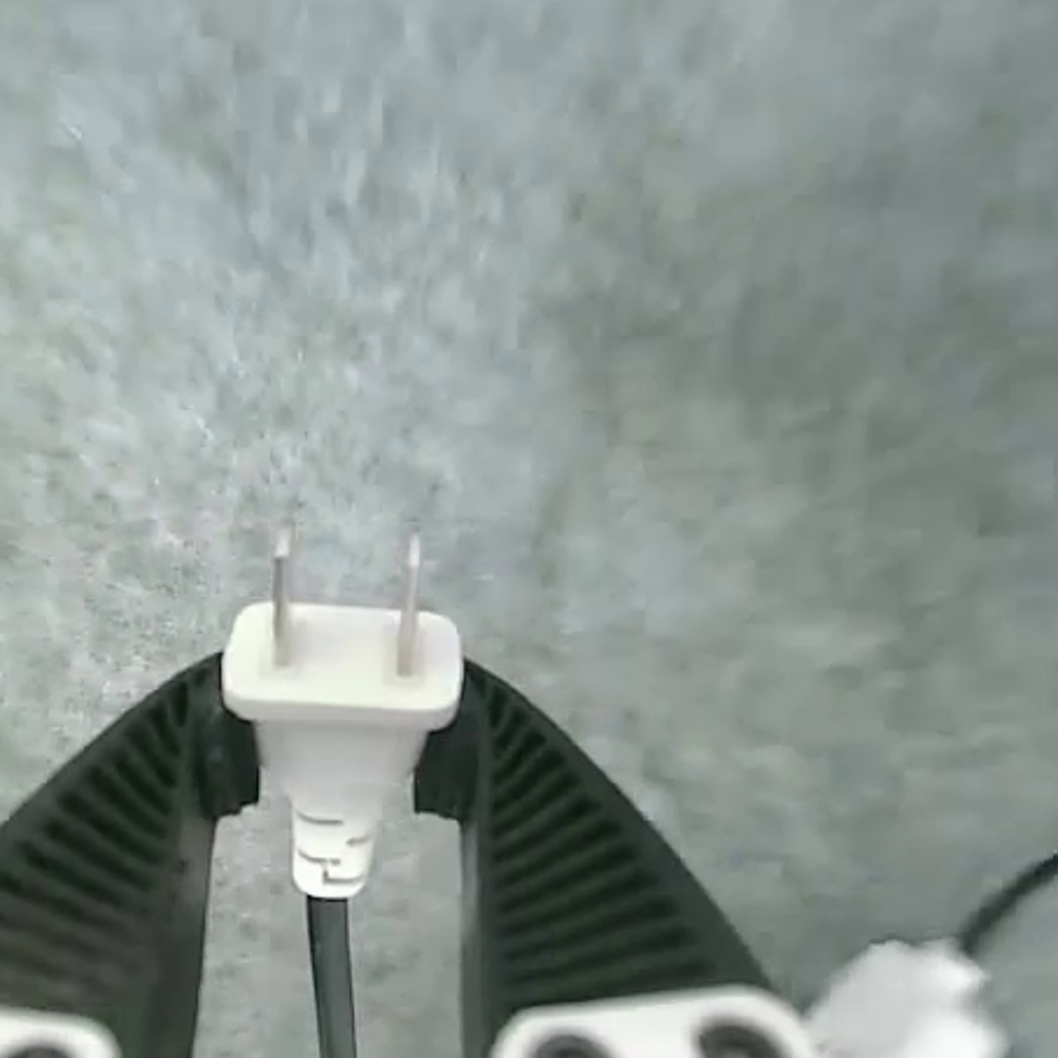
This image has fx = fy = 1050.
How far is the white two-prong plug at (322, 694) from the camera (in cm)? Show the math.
Actual size ~ 2.5 cm
Opposite edges: (228, 645), (422, 747)
Apparent size = sqrt((422 - 228)**2 + (747 - 645)**2) = 219 px
Depth = focal length * actual size / apparent size = 1050 * 2.5 / 219 = 12.0 cm
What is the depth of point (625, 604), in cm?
22.6
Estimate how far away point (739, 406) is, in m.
0.218
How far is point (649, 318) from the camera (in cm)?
21.2
